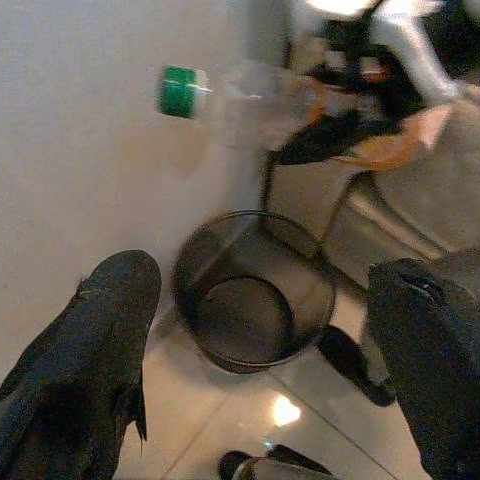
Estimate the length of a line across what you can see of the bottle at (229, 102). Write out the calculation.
Real span ≈ 10.1 cm
Edges: (159, 99), (322, 108)
Span in pixels = √((322 - 159)² + (108 - 99)²) = 163 px
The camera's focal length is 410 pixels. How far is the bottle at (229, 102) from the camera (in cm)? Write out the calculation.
Depth = focal length · real span / span in pixels = 410 · 10.1 / 163 = 25.4 cm
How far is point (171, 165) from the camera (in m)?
0.46
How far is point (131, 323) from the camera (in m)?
0.08
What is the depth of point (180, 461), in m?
0.73
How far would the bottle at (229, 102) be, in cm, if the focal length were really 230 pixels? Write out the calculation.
Depth = focal length · real span / span in pixels = 230 · 10.1 / 163 = 14.3 cm
